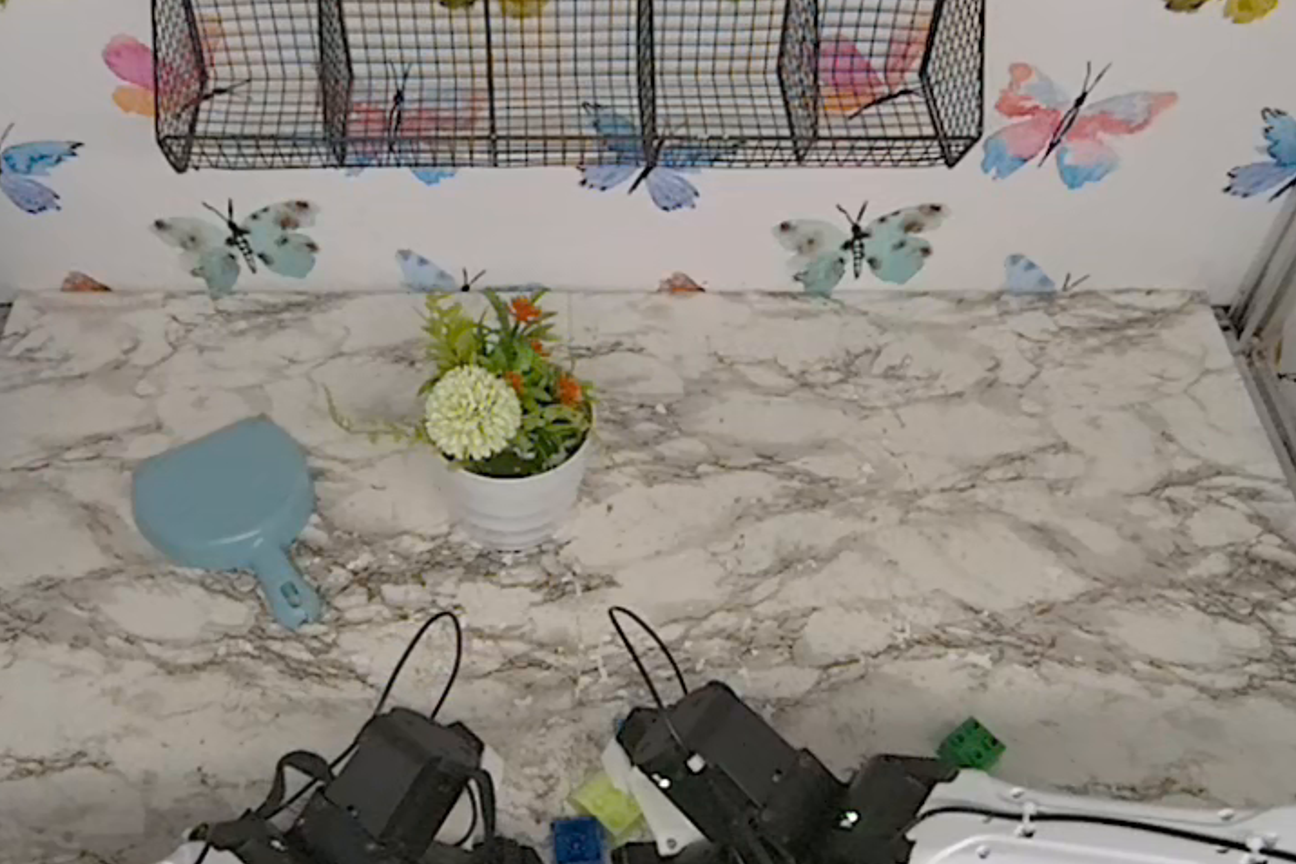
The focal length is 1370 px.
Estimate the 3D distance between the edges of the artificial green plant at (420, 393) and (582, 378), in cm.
13.6
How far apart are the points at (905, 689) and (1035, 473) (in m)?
0.247
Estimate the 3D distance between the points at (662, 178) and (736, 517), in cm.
29.9
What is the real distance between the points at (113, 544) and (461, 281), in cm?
39.4
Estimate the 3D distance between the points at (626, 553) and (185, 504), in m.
0.358
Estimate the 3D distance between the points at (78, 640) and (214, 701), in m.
0.122
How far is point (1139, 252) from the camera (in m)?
1.227
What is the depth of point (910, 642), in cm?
102.7
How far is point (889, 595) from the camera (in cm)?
105.5
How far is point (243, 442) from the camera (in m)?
1.150
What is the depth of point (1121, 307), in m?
1.253
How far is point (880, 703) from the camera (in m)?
0.990
